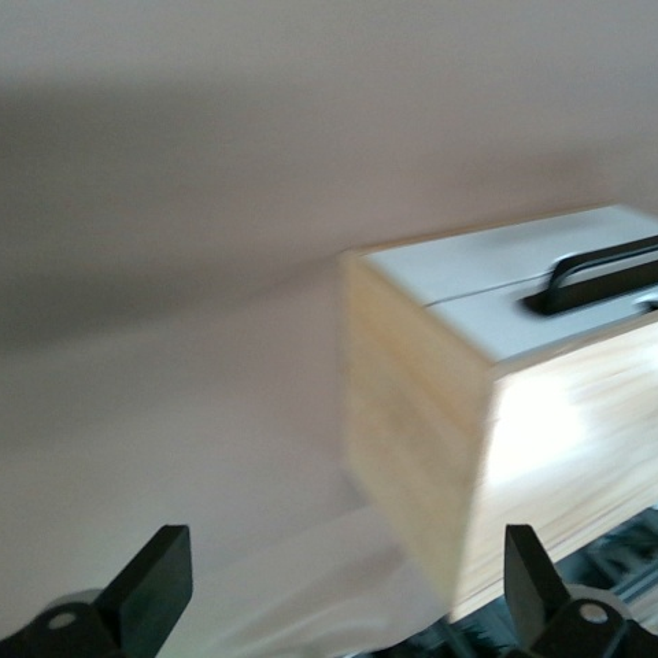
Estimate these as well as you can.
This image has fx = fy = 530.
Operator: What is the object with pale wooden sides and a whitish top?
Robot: A wooden box
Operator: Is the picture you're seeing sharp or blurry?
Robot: Somewhat blurry
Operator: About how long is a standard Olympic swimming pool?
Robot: 50 metres
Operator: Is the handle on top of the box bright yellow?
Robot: No, the handle on top of the box is black.
Operator: Distance of the handle near (x=618, y=267) from the gripper fingertips, in inches? Tell me briefly.
Robot: It's 13.3 inches.
